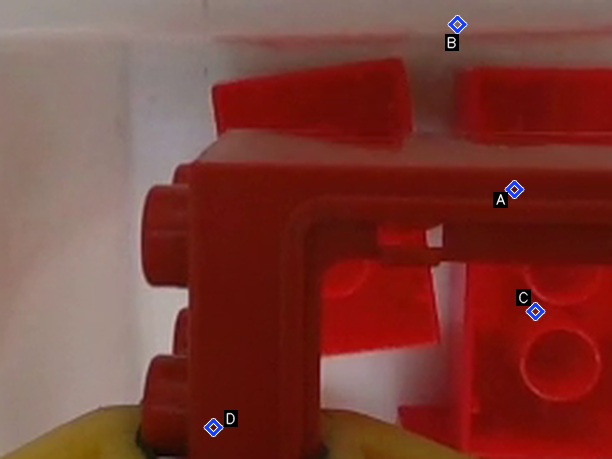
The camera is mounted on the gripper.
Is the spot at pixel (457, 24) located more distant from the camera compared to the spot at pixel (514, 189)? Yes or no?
Yes.
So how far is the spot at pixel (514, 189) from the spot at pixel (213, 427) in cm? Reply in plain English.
Just about 3.3 centimeters.
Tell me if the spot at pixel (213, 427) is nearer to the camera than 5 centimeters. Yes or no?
No.
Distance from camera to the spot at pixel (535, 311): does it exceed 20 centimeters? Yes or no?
No.
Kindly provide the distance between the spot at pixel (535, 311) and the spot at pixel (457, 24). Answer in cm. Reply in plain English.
The distance is about 4.8 centimeters.
